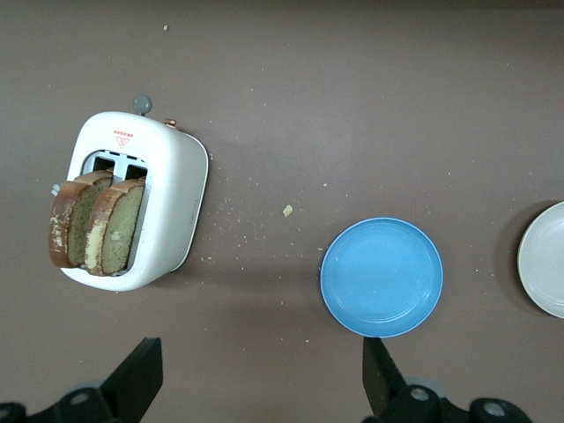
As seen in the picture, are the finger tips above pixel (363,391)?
Yes.
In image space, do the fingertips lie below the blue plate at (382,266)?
Yes.
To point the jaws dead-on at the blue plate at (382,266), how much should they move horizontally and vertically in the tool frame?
It's 172 millimetres right and 59 millimetres down in the gripper's frame.
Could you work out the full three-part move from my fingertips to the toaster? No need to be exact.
165 millimetres left, 123 millimetres up and 257 millimetres forward.
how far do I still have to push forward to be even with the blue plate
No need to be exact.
The blue plate: 399 millimetres.
